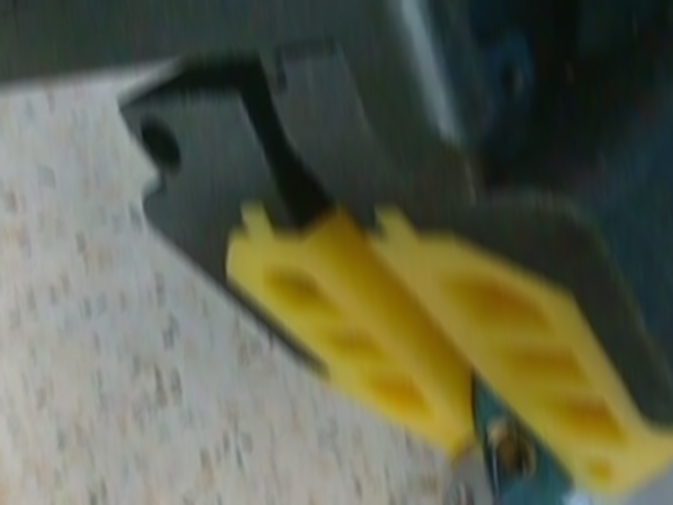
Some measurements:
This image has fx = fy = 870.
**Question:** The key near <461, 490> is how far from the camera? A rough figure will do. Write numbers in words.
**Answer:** twelve centimetres

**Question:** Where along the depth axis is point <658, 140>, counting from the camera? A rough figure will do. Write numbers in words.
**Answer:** eight centimetres

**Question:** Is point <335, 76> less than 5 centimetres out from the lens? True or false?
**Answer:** false

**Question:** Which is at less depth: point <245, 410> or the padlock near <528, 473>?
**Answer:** the padlock near <528, 473>

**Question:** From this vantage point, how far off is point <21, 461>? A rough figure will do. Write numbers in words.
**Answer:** sixteen centimetres

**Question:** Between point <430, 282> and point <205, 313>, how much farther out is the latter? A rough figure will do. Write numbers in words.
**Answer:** eleven centimetres

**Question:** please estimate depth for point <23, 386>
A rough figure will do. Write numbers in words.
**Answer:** seventeen centimetres

